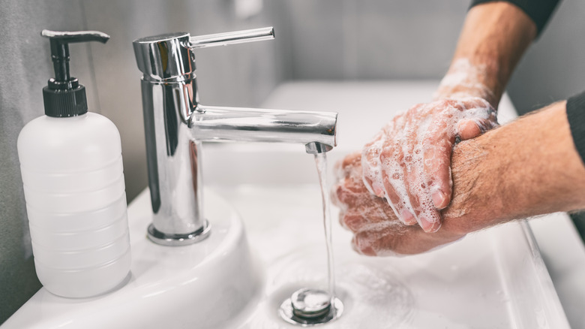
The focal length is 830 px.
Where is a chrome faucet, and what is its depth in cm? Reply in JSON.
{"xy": [199, 126], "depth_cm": 63.9}
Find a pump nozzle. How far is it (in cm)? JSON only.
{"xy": [63, 82], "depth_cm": 56.0}
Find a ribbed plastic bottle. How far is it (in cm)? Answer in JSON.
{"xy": [74, 185], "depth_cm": 55.8}
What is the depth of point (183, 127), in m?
0.641
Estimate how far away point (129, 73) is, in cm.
74.3
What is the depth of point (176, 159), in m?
0.650
